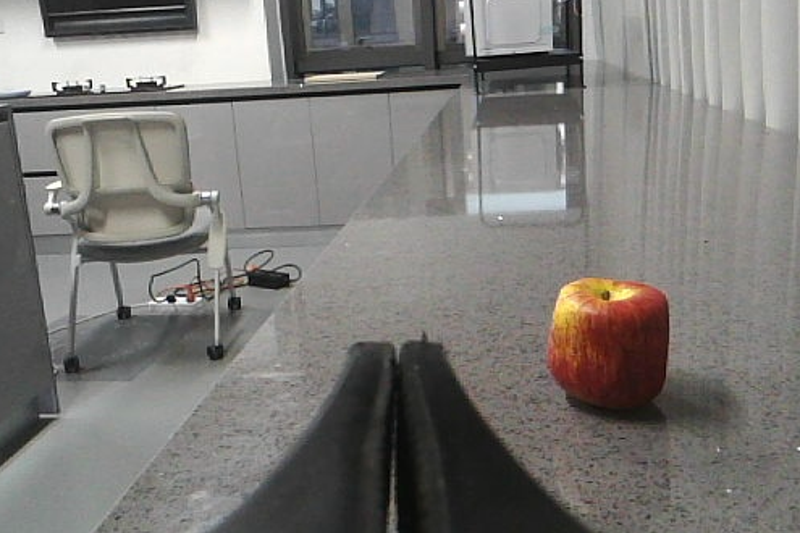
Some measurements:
From the image, the width of the apple @ (610, 344) is estimated at 63 mm.
Straight-line distance, the apple @ (610, 344) to the countertop @ (787, 486): 102 mm.
The distance between the lens and the countertop @ (787, 486) is 355 mm.
The distance from the camera to the apple @ (610, 344) is 418 mm.
